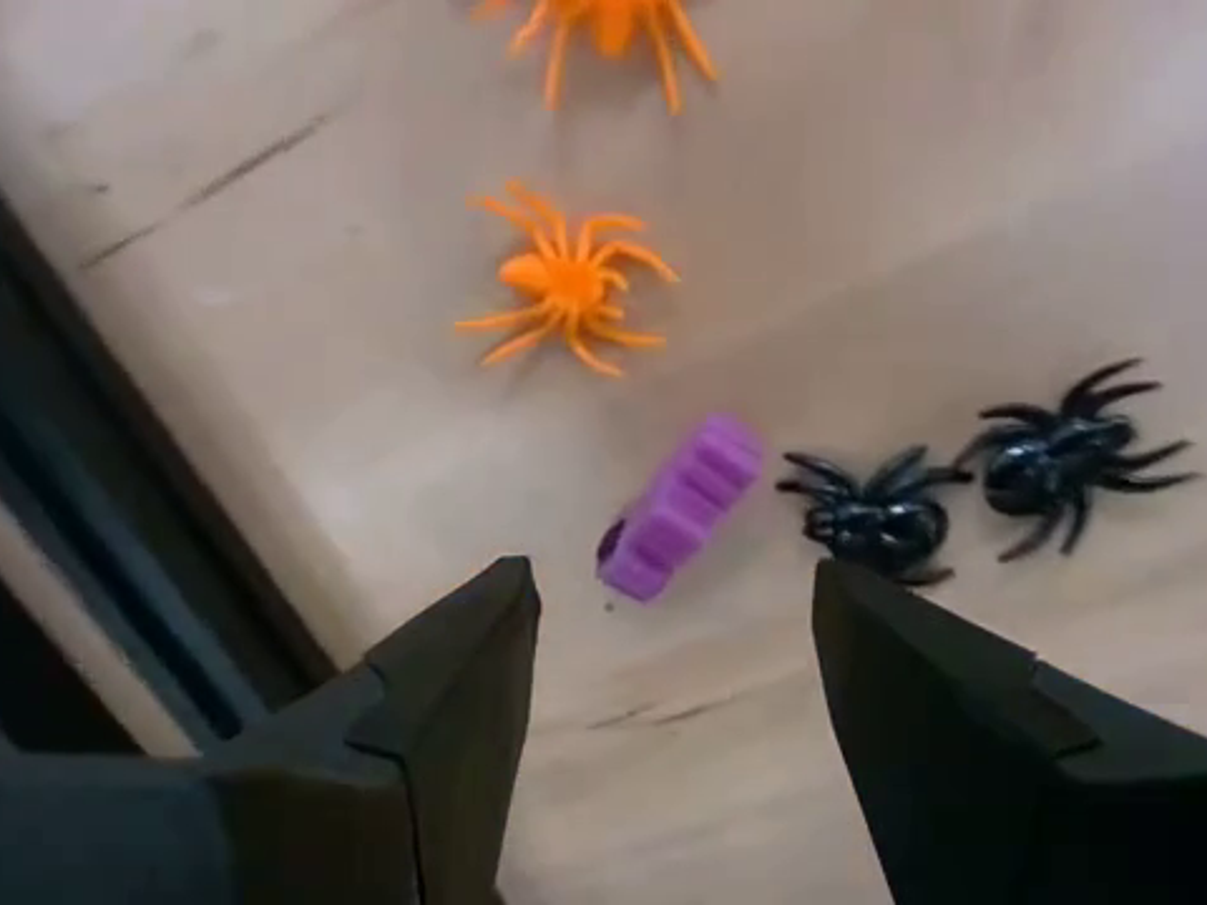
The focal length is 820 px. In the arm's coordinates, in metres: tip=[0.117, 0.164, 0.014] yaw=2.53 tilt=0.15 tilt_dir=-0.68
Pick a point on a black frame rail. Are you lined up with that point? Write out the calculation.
Black frame rail: at (28, 504)
Going straight down, the gripper lands at: (694, 538)
Error right in the image: about -0.106 m
Error up in the image: about 0.005 m
Image right, in the arm's axes = (cos(yaw), sin(yaw)) = (cos(2.53), sin(2.53)) = (-0.819, 0.574)
Image up, in the arm's axes = (-sin(yaw), cos(yaw)) = (-0.574, -0.819)
Move = error right * image right + error up * image up = -0.106 * (-0.819, 0.574) + 0.005 * (-0.574, -0.819) = (0.084, -0.065) m
Goal = tip + move = (0.117, 0.164) + (0.084, -0.065) = (0.201, 0.099) m
Length of the move = sqrt(0.084^2 + (-0.065)^2) = 0.106 m
Lined up (within 0.02 m)? 0.106 >= 0.02, so no
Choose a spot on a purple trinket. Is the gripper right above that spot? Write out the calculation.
Purple trinket: at (680, 504)
Going straight down, the gripper lands at: (694, 538)
Error right in the image: about -0.003 m
Error up in the image: about 0.005 m
Image right, in the arm's axes = (cos(yaw), sin(yaw)) = (cos(2.53), sin(2.53)) = (-0.819, 0.574)
Image up, in the arm's axes = (-sin(yaw), cos(yaw)) = (-0.574, -0.819)
Move = error right * image right + error up * image up = -0.003 * (-0.819, 0.574) + 0.005 * (-0.574, -0.819) = (0.000, -0.006) m
Goal = tip + move = (0.117, 0.164) + (0.000, -0.006) = (0.117, 0.158) m
Length of the move = sqrt(0.000^2 + (-0.006)^2) = 0.006 m
Lined up (within 0.02 m)? 0.006 < 0.02, so yes
